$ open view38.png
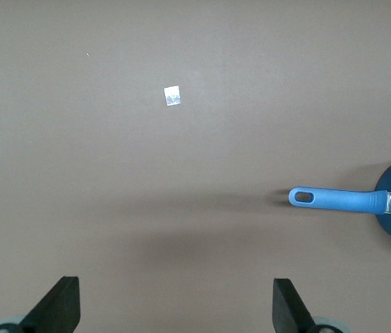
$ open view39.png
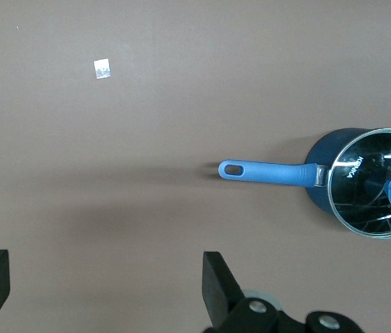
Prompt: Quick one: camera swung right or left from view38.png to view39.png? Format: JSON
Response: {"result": "right"}

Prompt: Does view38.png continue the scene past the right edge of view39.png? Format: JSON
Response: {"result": "no"}

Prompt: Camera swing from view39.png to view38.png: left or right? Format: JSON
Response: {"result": "left"}

